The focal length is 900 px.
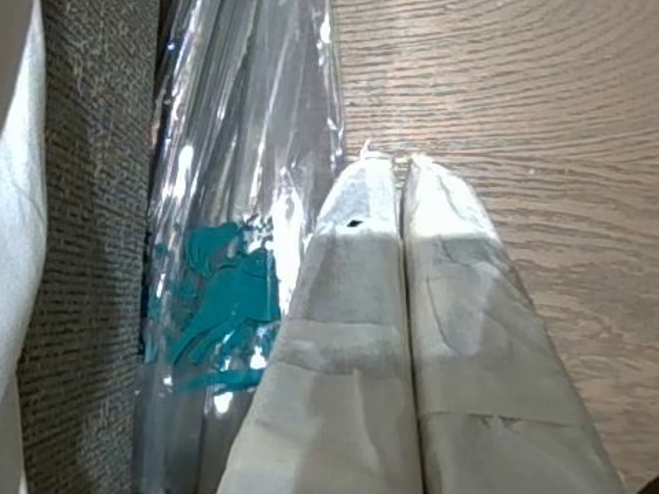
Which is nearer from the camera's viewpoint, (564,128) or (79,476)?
(79,476)

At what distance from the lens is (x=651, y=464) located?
61.7cm

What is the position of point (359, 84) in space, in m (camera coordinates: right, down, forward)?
(0.021, -0.114, 0.625)

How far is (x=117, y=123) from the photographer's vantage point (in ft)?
1.349

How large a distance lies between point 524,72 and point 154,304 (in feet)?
0.993

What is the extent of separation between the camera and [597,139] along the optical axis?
0.623 metres

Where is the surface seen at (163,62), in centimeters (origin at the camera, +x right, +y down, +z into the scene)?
(-11.2, -12.4, 59.5)

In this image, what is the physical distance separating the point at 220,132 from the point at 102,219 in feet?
0.641

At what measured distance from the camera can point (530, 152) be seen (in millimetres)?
623

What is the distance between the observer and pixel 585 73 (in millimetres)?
625

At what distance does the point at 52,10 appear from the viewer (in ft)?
1.005

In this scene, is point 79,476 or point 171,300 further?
point 171,300

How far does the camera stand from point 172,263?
21.05 inches

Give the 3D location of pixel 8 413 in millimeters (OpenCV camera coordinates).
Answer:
(-92, 48, 254)

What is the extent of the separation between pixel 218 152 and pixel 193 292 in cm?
9.7

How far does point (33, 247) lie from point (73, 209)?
0.286ft

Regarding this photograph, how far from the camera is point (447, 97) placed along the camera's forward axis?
62.5cm

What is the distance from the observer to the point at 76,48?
1.095 feet

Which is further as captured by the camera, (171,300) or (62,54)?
(171,300)

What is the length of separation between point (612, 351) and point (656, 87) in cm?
18.7

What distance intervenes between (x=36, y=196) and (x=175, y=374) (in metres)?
0.269
